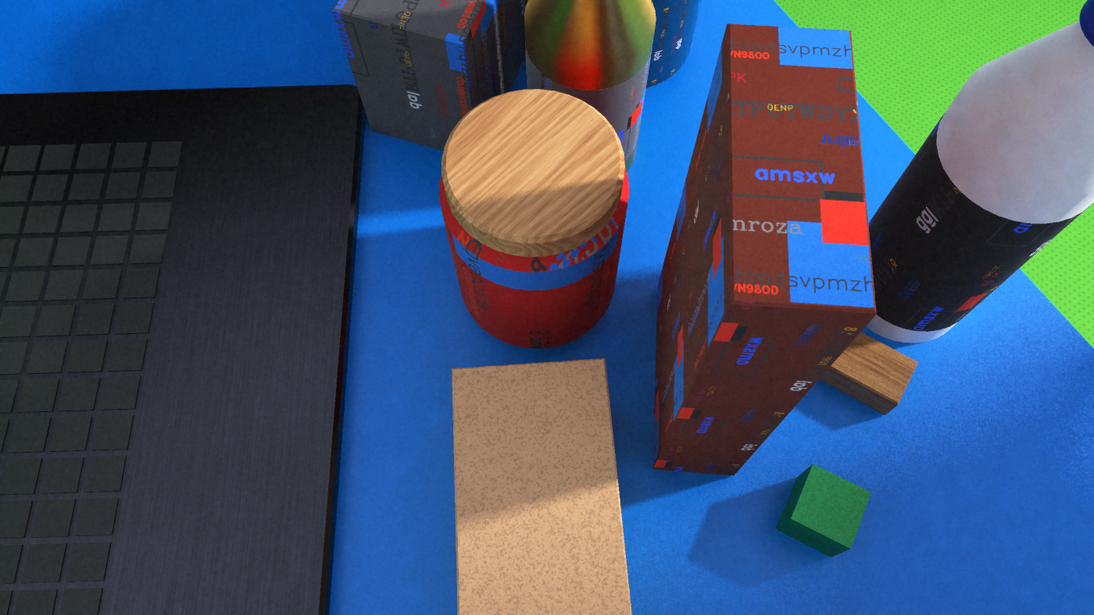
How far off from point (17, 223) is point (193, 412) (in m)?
0.147

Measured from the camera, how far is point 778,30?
252mm

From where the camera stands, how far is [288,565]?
0.357m

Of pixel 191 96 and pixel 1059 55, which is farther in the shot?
pixel 191 96

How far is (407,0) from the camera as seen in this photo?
1.250ft

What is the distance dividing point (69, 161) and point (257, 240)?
0.383 feet

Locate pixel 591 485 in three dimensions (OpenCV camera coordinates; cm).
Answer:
(1.7, 6.8, 32.0)

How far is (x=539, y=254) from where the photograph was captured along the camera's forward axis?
321mm

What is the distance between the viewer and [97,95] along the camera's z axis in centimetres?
46.0

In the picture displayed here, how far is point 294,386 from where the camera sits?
1.281 ft

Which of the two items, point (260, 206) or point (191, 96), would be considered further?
point (191, 96)

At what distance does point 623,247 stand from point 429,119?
0.398ft

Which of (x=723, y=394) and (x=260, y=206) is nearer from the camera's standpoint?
(x=723, y=394)

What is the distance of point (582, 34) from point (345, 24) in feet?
0.379

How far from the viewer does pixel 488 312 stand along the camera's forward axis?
380 mm

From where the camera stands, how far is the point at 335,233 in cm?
42.4

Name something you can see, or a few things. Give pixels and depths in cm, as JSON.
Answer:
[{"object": "jar", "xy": [534, 215], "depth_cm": 31.6}, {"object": "block", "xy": [824, 511], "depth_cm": 35.1}]

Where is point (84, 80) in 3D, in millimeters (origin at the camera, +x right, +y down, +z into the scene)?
(-266, -131, 480)
